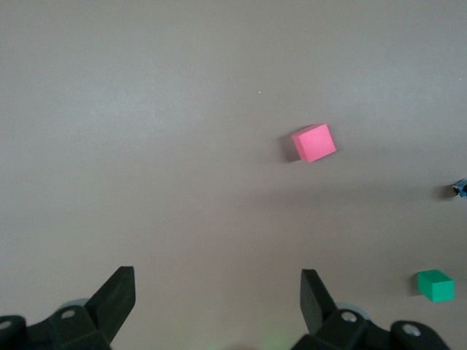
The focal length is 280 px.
Q: Counting the green foam cube at 435,284 and the red foam cube at 314,141, how many lie further left in the image than the red foam cube at 314,141: none or one? Return JSON.
A: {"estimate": "none"}
Q: After a left-right flip of the image, is the red foam cube at 314,141 to the left or right of the green foam cube at 435,284? Return JSON.
A: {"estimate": "right"}
